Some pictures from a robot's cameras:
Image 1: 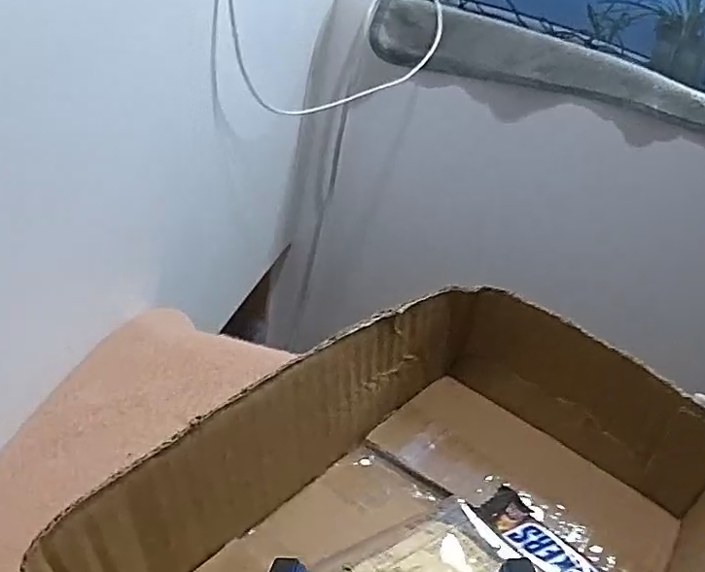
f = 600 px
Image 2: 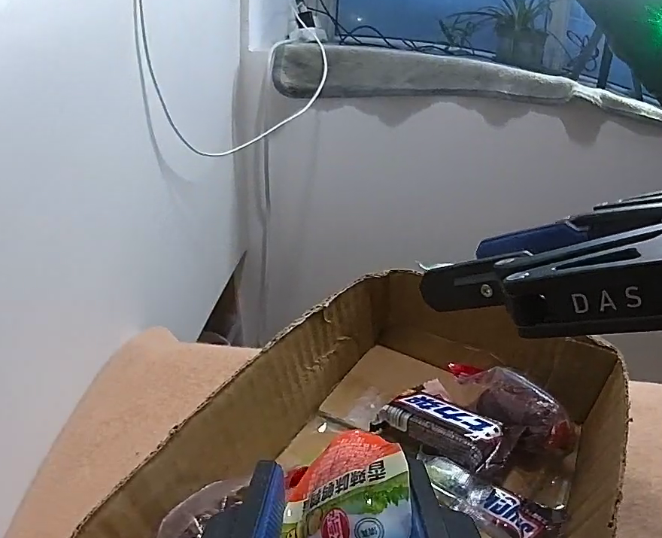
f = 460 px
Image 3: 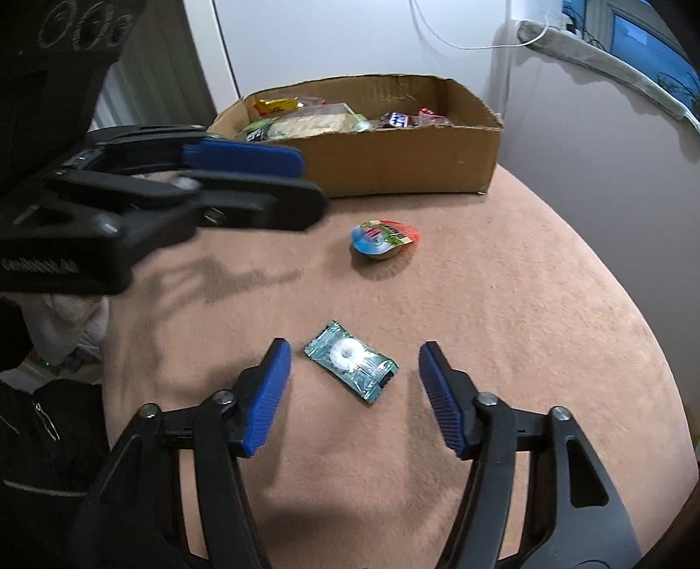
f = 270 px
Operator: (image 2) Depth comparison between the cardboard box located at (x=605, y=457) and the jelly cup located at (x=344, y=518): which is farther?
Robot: the cardboard box
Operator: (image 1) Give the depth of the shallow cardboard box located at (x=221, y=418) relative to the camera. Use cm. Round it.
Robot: 20 cm
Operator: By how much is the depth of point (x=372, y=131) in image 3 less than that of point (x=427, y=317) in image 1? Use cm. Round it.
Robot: 13 cm
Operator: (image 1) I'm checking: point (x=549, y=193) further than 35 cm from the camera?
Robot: yep
